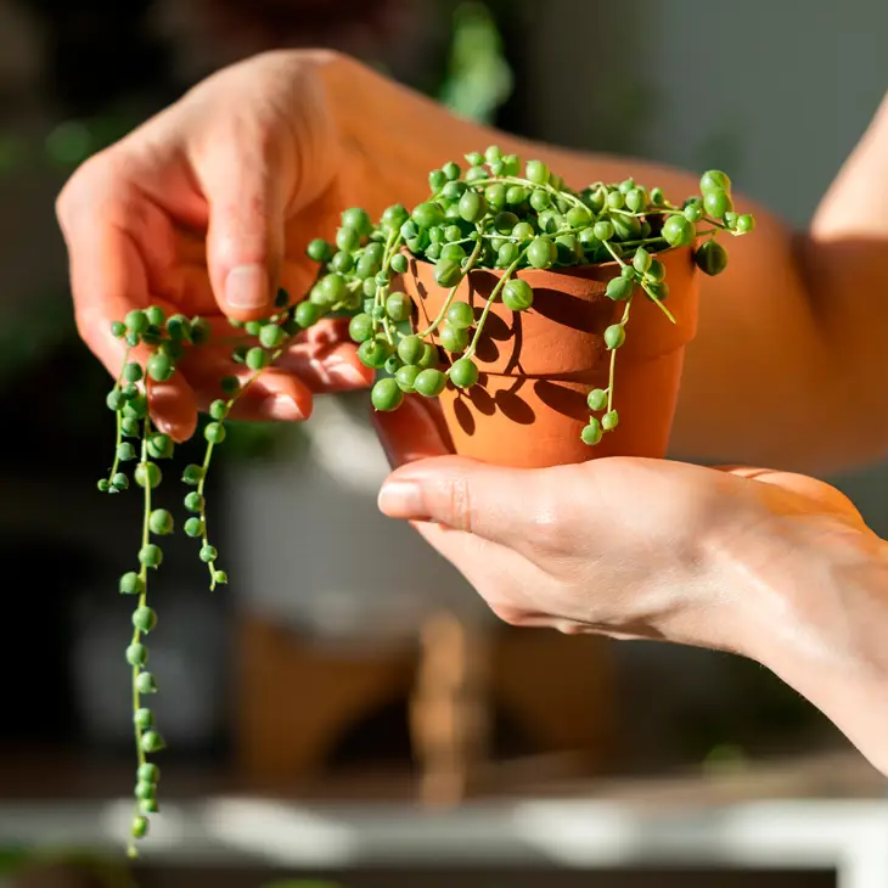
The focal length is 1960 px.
What depth does the camera see the string of pearls plant at, in m? Answer in JSON. -> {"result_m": 0.535}
Could you estimate how far the terracotta pot is from the camera, in m? Answer in JSON. -> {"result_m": 0.531}
Is the spot at pixel [251, 282] out past 0.4 metres from the camera? Answer in JSON. -> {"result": true}
Is the distance from the camera to the spot at pixel [732, 571] smaller than the distance from the camera to the spot at pixel [189, 330]? Answer in JSON. -> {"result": true}
Find the distance between the spot at pixel [214, 173] and the camera. Report lengths in m. Answer in JSON. -> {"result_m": 0.584}
